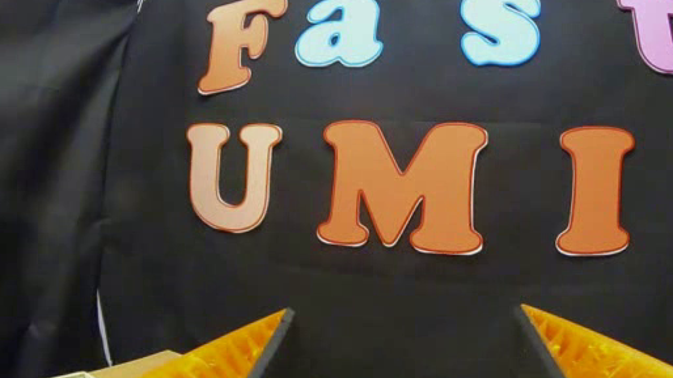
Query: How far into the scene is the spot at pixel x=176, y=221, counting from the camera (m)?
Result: 1.122 metres.
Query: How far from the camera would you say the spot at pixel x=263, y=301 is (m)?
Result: 0.984 metres.
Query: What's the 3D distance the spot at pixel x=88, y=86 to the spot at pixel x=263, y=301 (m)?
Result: 0.920 metres.
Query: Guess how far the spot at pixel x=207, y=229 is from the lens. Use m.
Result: 1.081 metres.
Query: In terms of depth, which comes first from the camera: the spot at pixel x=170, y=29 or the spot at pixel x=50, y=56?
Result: The spot at pixel x=50, y=56.
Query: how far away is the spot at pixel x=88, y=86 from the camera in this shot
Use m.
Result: 1.176 metres.
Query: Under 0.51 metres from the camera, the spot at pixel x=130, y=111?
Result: No.
